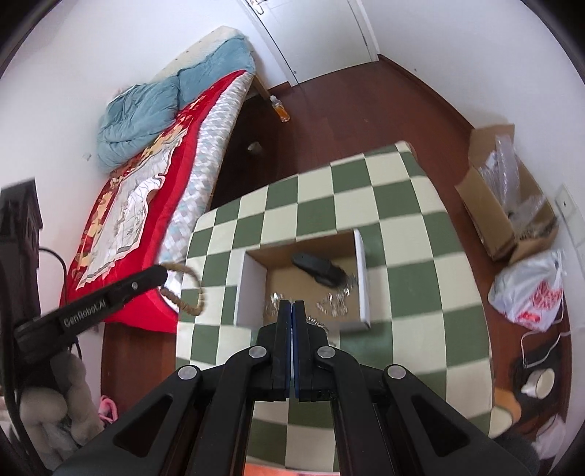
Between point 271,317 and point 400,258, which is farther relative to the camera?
point 271,317

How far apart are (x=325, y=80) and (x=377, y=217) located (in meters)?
1.96

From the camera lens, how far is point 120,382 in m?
1.07

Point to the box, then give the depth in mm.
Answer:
(252, 289), 349 mm

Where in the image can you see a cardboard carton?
(501, 205)

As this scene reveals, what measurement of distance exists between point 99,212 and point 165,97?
109.8 cm

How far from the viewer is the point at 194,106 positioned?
1.29m

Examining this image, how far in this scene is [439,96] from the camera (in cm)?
89.4

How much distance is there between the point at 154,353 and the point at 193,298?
0.95 m

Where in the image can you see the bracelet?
(187, 293)

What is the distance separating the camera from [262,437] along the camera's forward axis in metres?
0.26

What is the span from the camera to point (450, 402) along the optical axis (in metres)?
0.18

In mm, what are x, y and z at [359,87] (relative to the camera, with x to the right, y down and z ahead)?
(522, -1235, 1344)

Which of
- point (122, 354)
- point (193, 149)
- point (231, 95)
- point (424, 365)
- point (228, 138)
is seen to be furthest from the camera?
point (122, 354)

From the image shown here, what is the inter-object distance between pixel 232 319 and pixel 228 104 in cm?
111.4

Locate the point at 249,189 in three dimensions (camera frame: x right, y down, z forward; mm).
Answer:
(-242, -344, 1264)

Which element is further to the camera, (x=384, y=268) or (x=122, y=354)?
(x=122, y=354)

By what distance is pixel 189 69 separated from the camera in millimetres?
1381

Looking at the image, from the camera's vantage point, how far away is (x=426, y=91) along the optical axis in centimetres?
100.5

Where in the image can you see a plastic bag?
(530, 293)

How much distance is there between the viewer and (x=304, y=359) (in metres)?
0.08
